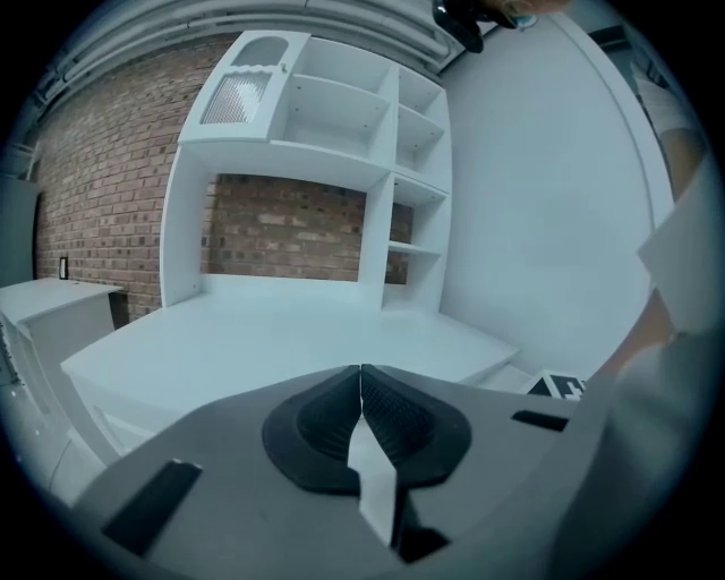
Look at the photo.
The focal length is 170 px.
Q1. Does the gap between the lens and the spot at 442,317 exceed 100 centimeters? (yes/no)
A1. No.

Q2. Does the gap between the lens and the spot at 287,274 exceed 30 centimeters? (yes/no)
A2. Yes.

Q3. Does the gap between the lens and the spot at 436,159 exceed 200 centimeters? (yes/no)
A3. No.

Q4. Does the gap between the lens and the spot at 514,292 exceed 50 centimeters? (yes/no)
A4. Yes.

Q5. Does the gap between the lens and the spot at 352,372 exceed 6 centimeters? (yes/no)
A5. Yes.

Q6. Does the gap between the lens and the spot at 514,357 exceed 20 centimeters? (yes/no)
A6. Yes.

